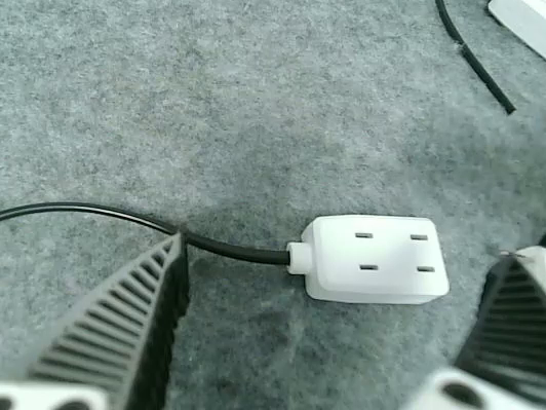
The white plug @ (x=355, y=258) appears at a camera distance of 0.17 m.
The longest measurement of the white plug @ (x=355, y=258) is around 0.06 m.
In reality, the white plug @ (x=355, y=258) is 0.03 m wide.
